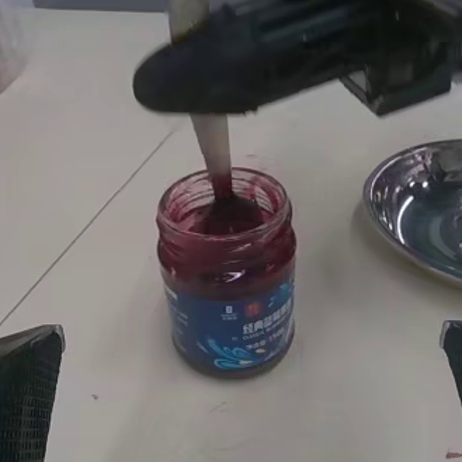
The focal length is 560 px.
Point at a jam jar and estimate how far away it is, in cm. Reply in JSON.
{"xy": [226, 275], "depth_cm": 20.6}
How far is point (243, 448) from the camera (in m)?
0.226
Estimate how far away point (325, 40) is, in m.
0.160
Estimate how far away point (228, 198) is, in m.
0.220
